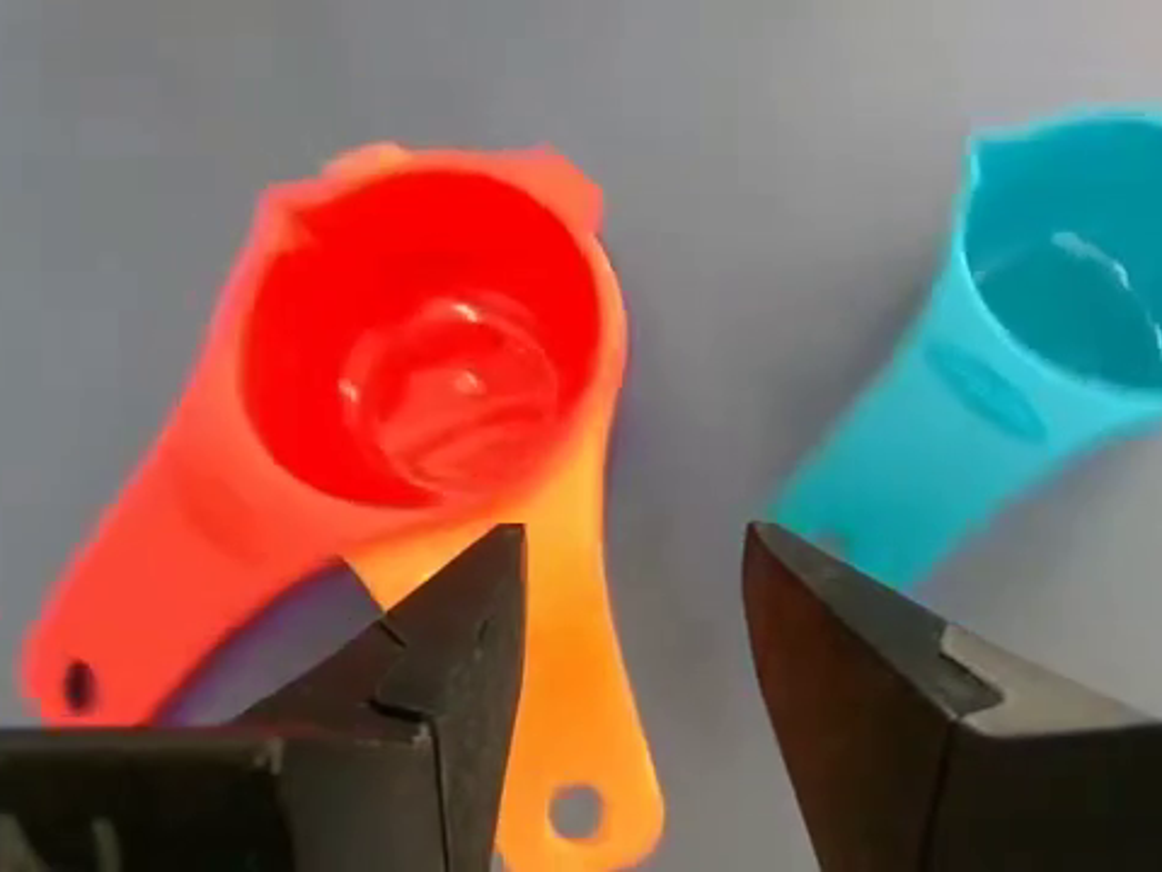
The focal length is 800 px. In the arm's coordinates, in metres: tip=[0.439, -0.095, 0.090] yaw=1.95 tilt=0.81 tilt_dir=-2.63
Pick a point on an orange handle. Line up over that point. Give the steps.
Orange handle: at (572, 643)
Where the gripper would land: (669, 665)
Error right in the picture ≈ -0.014 m
Error up in the picture ≈ -0.005 m, ignoring height (the point only appears above the landing spot because of the viewpoint)
Picture right, in the arm's axes = (cos(yaw), sin(yaw)) = (cos(1.95), sin(1.95)) = (-0.370, 0.929)
Picture up, in the arm's axes = (-sin(yaw), cos(yaw)) = (-0.929, -0.370)
Move = error right × picture right + error up × picture up = -0.014 × (-0.370, 0.929) + (-0.005) × (-0.929, -0.370) = (0.010, -0.011) m
Target = tip + move = (0.439, -0.095) + (0.010, -0.011) = (0.449, -0.106) m
Distance to move = √(0.010² + (-0.011)²) = 0.015 m
Already lined up (within 0.02 m)? 0.015 < 0.02, so yes
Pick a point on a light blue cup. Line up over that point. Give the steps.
Light blue cup: at (1119, 277)
Where the gripper would land: (669, 665)
Error right in the picture ≈ 0.110 m
Error up in the picture ≈ 0.083 m
Picture right, in the arm's axes = (cos(yaw), sin(yaw)) = (cos(1.95), sin(1.95)) = (-0.370, 0.929)
Picture up, in the arm's axes = (-sin(yaw), cos(yaw)) = (-0.929, -0.370)
Move = error right × picture right + error up × picture up = 0.110 × (-0.370, 0.929) + 0.083 × (-0.929, -0.370) = (-0.118, 0.071) m
Target = tip + move = (0.439, -0.095) + (-0.118, 0.071) = (0.321, -0.024) m
Distance to move = √((-0.118)² + 0.071²) = 0.138 m
Already lined up (within 0.02 m)? 0.138 ≥ 0.02, so no
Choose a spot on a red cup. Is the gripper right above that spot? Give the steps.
Red cup: at (424, 364)
Where the gripper would land: (669, 665)
Error right in the picture ≈ -0.050 m
Error up in the picture ≈ 0.061 m
Picture right, in the arm's axes = (cos(yaw), sin(yaw)) = (cos(1.95), sin(1.95)) = (-0.370, 0.929)
Picture up, in the arm's axes = (-sin(yaw), cos(yaw)) = (-0.929, -0.370)
Move = error right × picture right + error up × picture up = -0.050 × (-0.370, 0.929) + 0.061 × (-0.929, -0.370) = (-0.038, -0.069) m
Target = tip + move = (0.439, -0.095) + (-0.038, -0.069) = (0.401, -0.164) m
Distance to move = √((-0.038)² + (-0.069)²) = 0.079 m
Lined up (within 0.02 m)? 0.079 ≥ 0.02, so no
